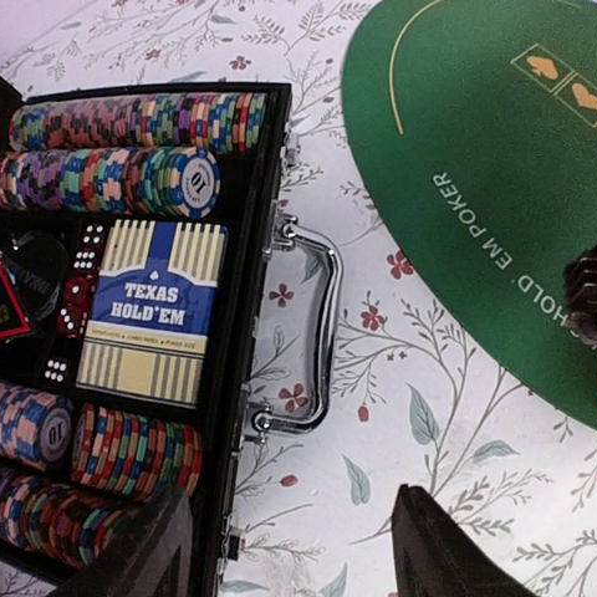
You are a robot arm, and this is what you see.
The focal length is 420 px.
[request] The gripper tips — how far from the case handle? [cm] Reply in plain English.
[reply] 14.2 cm from the fingertips.
